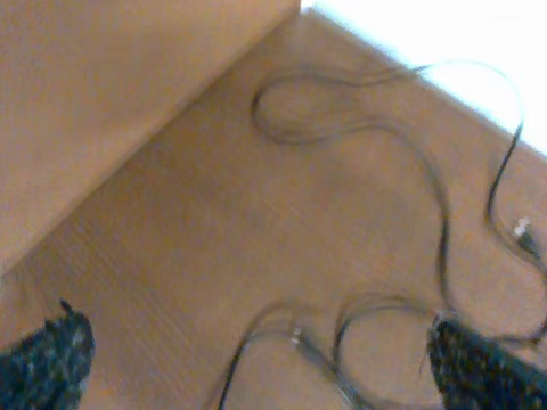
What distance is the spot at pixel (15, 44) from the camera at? 19.5 centimetres
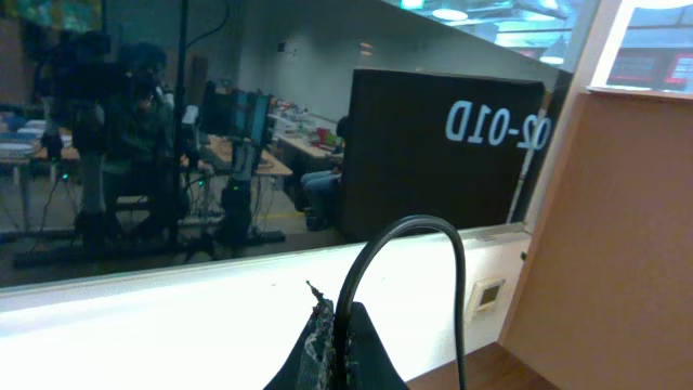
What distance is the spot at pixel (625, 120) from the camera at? 82.0 centimetres
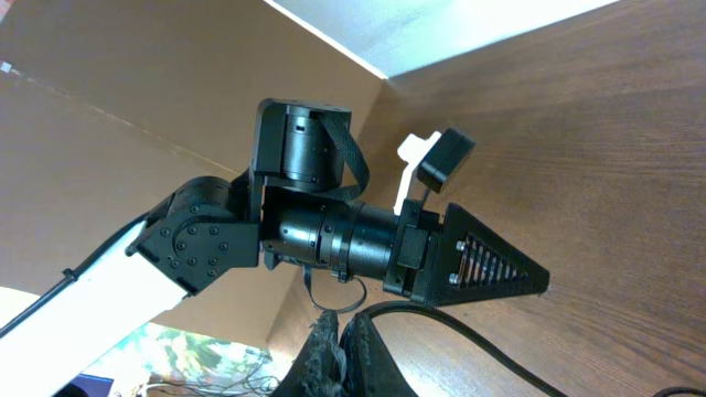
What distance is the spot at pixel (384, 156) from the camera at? 82.7 centimetres
